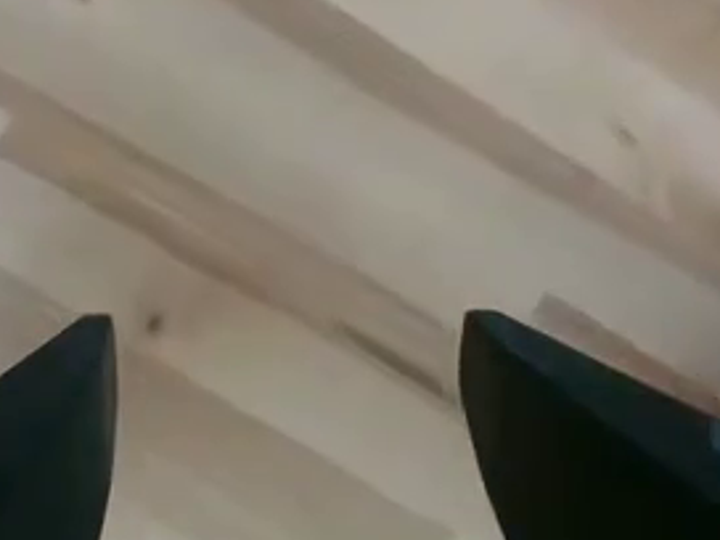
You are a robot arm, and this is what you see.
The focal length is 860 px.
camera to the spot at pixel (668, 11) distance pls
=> 12.9 inches.
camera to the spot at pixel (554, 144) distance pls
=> 12.5 inches.
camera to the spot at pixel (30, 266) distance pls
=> 10.6 inches.
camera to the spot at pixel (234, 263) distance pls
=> 11.3 inches.
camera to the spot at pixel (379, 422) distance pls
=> 12.0 inches.
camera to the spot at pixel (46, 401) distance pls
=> 3.0 inches.
